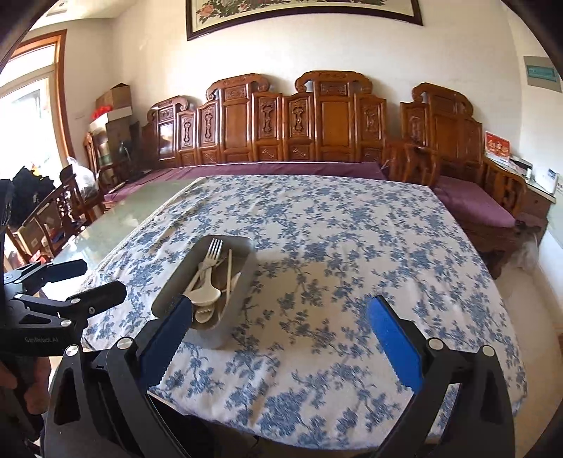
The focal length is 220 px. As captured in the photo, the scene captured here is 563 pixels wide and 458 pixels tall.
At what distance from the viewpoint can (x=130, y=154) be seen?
1.514 m

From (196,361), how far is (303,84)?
1553 millimetres

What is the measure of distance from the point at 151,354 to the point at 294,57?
5.487ft

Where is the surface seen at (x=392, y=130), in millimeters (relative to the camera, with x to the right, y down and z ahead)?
(772, -734, 1216)

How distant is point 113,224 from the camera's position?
2.089 feet

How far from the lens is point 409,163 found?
74.7 cm

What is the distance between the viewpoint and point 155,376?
6.6 centimetres

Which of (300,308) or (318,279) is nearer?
(300,308)

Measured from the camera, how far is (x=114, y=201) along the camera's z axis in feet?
4.347

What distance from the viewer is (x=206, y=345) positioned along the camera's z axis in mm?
268

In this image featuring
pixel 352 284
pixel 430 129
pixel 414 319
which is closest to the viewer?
pixel 414 319

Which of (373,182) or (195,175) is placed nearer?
(373,182)

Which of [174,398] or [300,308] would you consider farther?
[300,308]

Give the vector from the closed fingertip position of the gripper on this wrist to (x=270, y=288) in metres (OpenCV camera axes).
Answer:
(-0.018, 0.051, 0.242)

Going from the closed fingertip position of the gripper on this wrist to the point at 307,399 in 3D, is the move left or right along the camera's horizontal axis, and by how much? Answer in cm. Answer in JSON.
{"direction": "right", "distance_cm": 3.2}

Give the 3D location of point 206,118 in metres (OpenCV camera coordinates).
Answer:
(-0.577, -0.938, 1.449)

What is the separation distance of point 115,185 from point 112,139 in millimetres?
467

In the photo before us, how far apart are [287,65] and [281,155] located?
685 millimetres

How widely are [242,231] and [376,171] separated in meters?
0.979

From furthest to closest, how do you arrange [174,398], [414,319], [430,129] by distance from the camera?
1. [430,129]
2. [414,319]
3. [174,398]

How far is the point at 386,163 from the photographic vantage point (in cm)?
113.0

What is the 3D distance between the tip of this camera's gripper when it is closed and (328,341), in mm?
196

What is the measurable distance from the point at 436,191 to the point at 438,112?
71.7 centimetres

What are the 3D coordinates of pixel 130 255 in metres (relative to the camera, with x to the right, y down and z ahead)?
(-0.399, 0.046, 0.475)

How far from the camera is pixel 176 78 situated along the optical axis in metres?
1.336

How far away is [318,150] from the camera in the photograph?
4.414 ft

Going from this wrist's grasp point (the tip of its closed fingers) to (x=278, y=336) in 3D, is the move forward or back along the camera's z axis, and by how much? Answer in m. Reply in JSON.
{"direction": "forward", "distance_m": 0.163}
